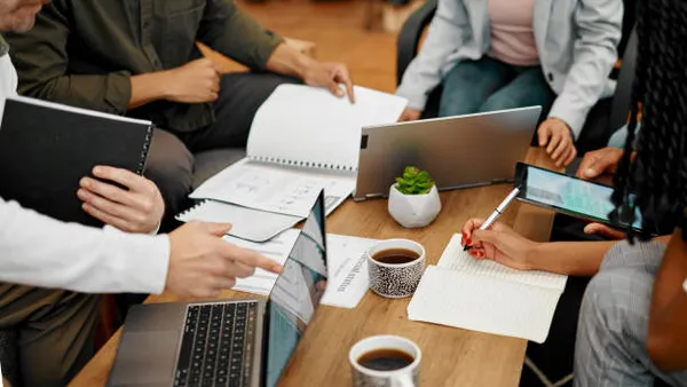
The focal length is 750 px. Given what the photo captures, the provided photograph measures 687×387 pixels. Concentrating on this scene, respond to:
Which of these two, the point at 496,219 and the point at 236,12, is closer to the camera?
the point at 496,219

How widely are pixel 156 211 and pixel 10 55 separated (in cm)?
63

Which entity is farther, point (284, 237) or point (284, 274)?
point (284, 237)

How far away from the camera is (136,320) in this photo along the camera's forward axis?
1.10 meters

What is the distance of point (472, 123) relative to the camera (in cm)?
136

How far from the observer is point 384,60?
391 centimetres

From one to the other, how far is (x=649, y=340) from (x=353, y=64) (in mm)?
3076

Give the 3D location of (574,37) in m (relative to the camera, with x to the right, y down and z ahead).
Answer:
(0.57, -0.38, 1.84)

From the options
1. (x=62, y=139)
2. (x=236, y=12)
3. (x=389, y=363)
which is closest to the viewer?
(x=389, y=363)

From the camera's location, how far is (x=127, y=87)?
1.69 meters

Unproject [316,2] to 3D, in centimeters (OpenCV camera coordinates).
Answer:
(-18, -130, 509)

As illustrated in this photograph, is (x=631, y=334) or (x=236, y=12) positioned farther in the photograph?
(x=236, y=12)

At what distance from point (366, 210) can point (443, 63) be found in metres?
0.75

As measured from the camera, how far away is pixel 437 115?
1972 mm

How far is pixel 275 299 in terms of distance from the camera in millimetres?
936

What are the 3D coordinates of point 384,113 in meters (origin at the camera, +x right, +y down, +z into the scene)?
(0.09, -0.17, 1.63)

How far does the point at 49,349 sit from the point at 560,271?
85cm

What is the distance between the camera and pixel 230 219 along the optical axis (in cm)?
137

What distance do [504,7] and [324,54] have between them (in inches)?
89.3

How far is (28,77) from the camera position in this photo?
1611 mm

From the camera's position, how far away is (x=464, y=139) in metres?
1.38

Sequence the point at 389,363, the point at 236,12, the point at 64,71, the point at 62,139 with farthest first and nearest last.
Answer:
the point at 236,12
the point at 64,71
the point at 62,139
the point at 389,363

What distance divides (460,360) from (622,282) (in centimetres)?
24
